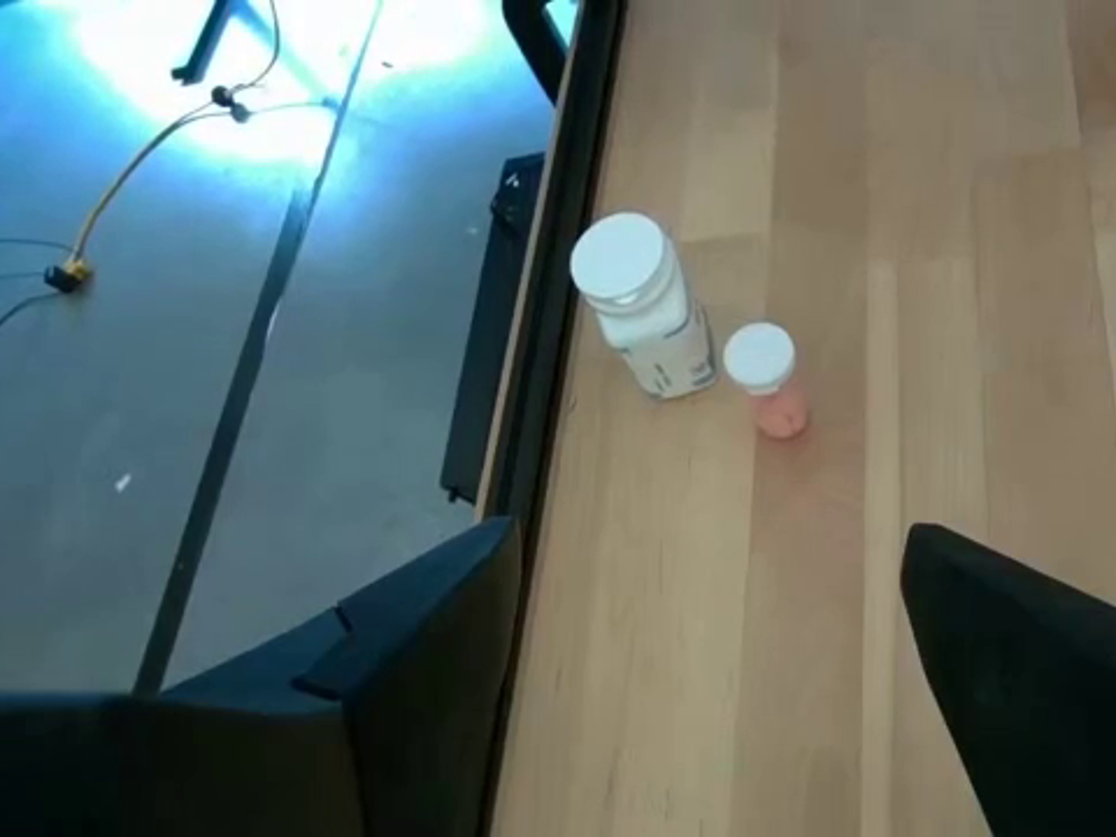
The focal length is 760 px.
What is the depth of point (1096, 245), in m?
0.318
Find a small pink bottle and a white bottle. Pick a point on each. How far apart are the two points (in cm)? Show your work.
Small pink bottle: pixel (761, 347), depth ≈ 28.2 cm
White bottle: pixel (626, 266), depth ≈ 28.9 cm
Offset across the image ≈ 6.0 cm
Depth offset = 28.9 - 28.2 = 0.7 cm
Total distance = √(offset across the image² + depth offset²) = √(6.0² + 0.7²) = 6.0 cm
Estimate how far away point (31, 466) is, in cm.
188.8
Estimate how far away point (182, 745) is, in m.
0.042
